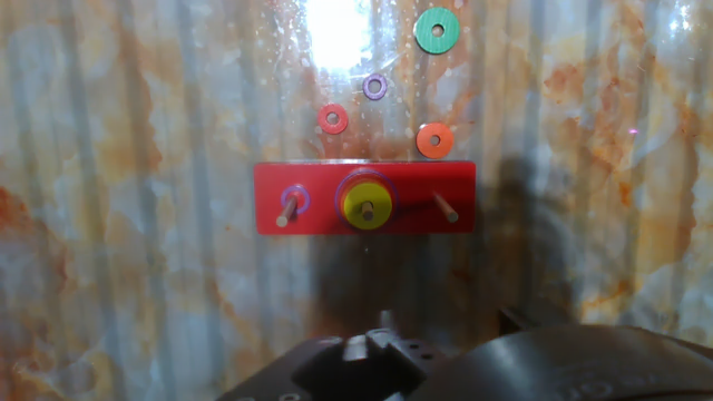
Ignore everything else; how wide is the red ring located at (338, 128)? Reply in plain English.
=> I'd put it at 2.4cm.
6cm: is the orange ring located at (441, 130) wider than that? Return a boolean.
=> false
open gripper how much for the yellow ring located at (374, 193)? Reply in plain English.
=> Around 3.8cm across.
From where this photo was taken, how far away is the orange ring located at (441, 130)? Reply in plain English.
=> Looks like 40.5cm.
